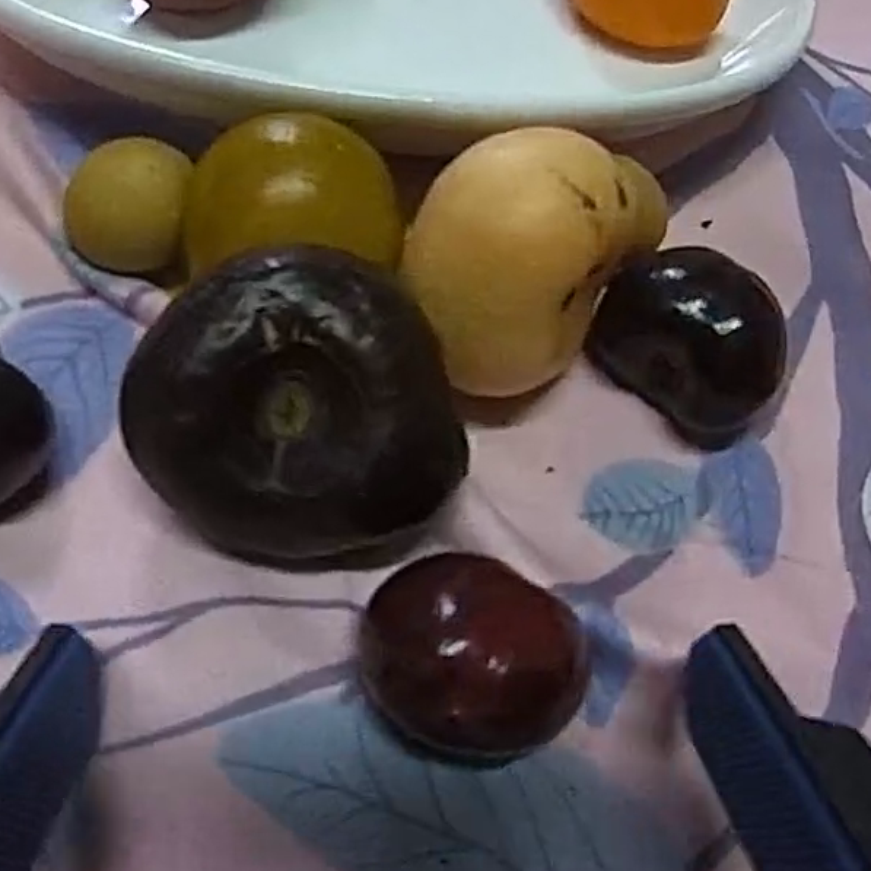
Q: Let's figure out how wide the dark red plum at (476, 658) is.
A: about 3.1 centimetres
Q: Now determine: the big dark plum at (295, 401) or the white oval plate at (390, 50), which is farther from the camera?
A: the white oval plate
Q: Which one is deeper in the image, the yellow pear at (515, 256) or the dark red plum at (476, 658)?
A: the yellow pear
